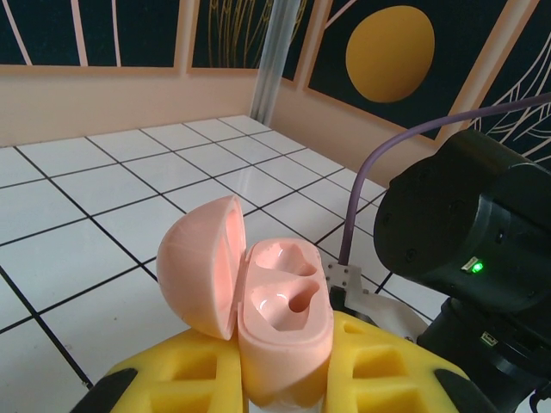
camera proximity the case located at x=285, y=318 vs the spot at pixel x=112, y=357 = the case located at x=285, y=318
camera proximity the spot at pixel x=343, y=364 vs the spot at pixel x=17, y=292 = the spot at pixel x=343, y=364
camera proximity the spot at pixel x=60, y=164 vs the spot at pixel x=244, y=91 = the spot at pixel x=60, y=164
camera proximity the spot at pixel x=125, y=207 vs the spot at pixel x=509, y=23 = the spot at pixel x=125, y=207
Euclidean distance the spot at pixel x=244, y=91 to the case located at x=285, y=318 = 80.3 cm
